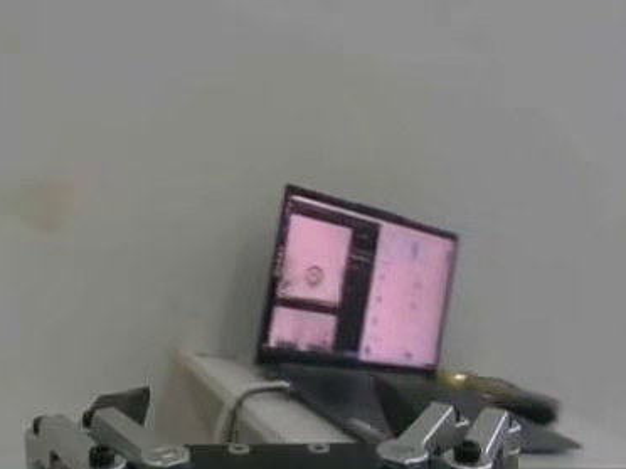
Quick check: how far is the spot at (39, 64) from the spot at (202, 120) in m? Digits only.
0.225
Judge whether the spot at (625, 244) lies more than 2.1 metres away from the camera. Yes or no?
No
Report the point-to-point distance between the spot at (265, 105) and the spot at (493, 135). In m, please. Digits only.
0.472
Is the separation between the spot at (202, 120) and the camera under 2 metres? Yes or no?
Yes
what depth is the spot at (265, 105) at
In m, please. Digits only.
0.838
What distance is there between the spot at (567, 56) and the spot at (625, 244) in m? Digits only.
0.435
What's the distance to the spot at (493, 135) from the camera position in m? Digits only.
1.086
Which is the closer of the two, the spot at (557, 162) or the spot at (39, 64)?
spot at (39, 64)
